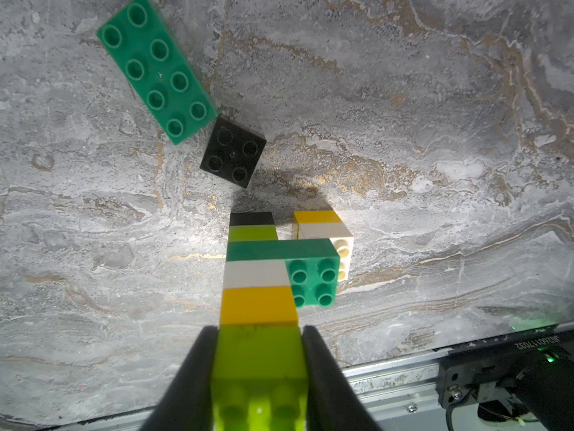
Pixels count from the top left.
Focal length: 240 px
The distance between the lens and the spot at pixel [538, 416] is 283 mm.
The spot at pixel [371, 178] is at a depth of 186 mm.
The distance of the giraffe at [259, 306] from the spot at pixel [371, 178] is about 127 mm.
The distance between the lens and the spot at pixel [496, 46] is 163 mm.
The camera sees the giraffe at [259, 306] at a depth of 102 mm.
